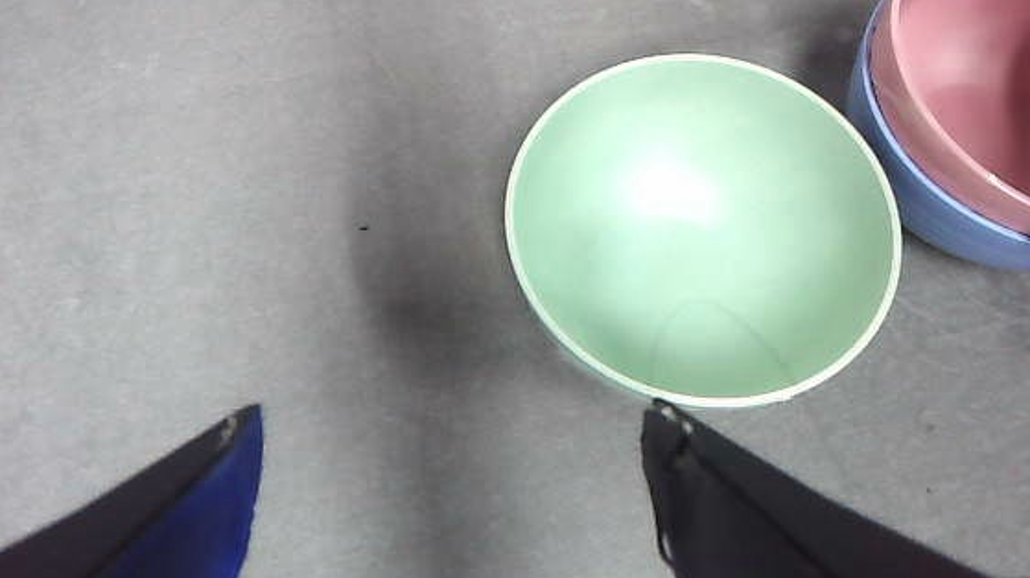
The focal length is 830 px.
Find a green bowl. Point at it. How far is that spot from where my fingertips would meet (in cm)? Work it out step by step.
Where the fingertips would meet: at (453, 429), depth ≈ 13.3 cm
Green bowl: at (704, 221), depth ≈ 39.5 cm
Ahead = object depth - fingertip depth = 39.5 - 13.3 = 26.2 cm
Right of the fingertips ≈ 11.8 cm
Down from the fingertips ≈ -4.5 cm
Distance = √(ahead² + right² + down²) = √(26.2² + 11.8² + (-4.5)²) = 29.1 cm
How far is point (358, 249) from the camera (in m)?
0.41
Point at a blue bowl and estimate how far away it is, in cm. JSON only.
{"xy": [933, 214], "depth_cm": 34.4}
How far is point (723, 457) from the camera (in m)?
0.11
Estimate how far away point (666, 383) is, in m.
0.34
